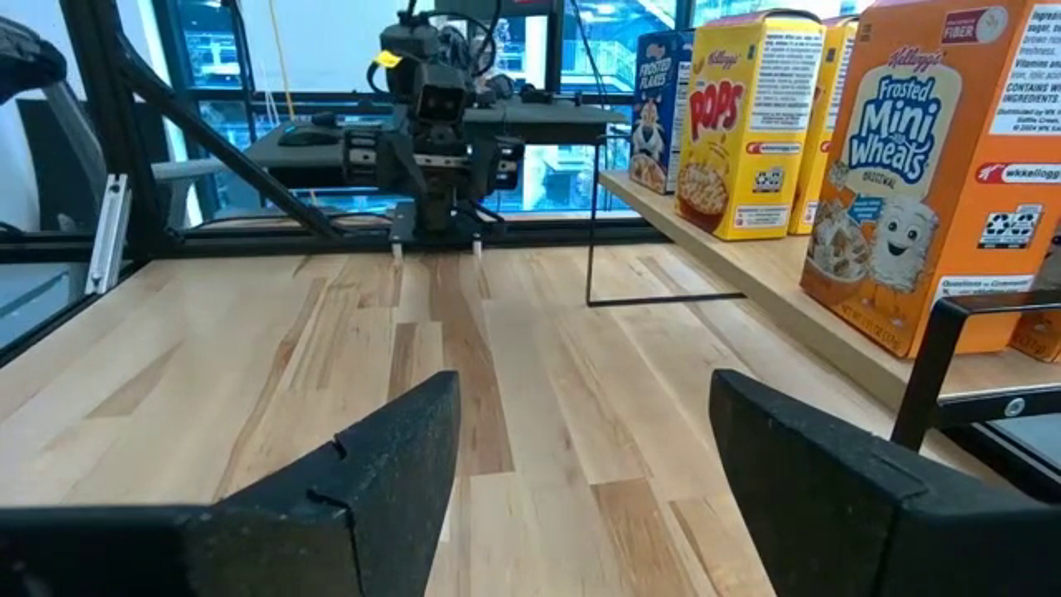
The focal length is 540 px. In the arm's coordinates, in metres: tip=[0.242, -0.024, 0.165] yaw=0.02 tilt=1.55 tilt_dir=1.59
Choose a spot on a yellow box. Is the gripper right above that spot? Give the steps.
Yellow box: at (756, 50)
Spot straight below the gripper: below the picture
Offset right in the picture: about 0.100 m
Offset up in the picture: about 0.216 m
Picture right, in the arm's axes = (cos(yaw), sin(yaw)) = (cos(0.02), sin(0.02)) = (1.000, 0.020)
Picture up, in the arm's axes = (-sin(yaw), cos(yaw)) = (-0.020, 1.000)
Move = offset right * picture right + offset up * picture up = 0.100 * (1.000, 0.020) + 0.216 * (-0.020, 1.000) = (0.096, 0.218) m
Goal = tip + move = (0.242, -0.024) + (0.096, 0.218) = (0.338, 0.194) m
Distance to move = sqrt(0.096^2 + 0.218^2) = 0.238 m
Lined up (within 0.02 m)? 0.238 >= 0.02, so no
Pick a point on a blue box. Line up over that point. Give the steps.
Blue box: at (665, 48)
Spot straight below the gripper: below the picture
Offset right in the picture: about 0.086 m
Offset up in the picture: about 0.377 m
Picture right, in the arm's axes = (cos(yaw), sin(yaw)) = (cos(0.02), sin(0.02)) = (1.000, 0.020)
Picture up, in the arm's axes = (-sin(yaw), cos(yaw)) = (-0.020, 1.000)
Move = offset right * picture right + offset up * picture up = 0.086 * (1.000, 0.020) + 0.377 * (-0.020, 1.000) = (0.078, 0.379) m
Goal = tip + move = (0.242, -0.024) + (0.078, 0.379) = (0.320, 0.355) m
Distance to move = sqrt(0.078^2 + 0.379^2) = 0.387 m
Lined up already (within 0.02 m)? 0.387 >= 0.02, so no
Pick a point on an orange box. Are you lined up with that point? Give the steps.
Orange box: at (940, 188)
Spot straight below the gripper: below the picture
Offset right in the picture: about 0.123 m
Offset up in the picture: about 0.086 m
Picture right, in the arm's axes = (cos(yaw), sin(yaw)) = (cos(0.02), sin(0.02)) = (1.000, 0.020)
Picture up, in the arm's axes = (-sin(yaw), cos(yaw)) = (-0.020, 1.000)
Move = offset right * picture right + offset up * picture up = 0.123 * (1.000, 0.020) + 0.086 * (-0.020, 1.000) = (0.121, 0.088) m
Goal = tip + move = (0.242, -0.024) + (0.121, 0.088) = (0.363, 0.064) m
Distance to move = sqrt(0.121^2 + 0.088^2) = 0.150 m
Lined up (within 0.02 m)? 0.150 >= 0.02, so no
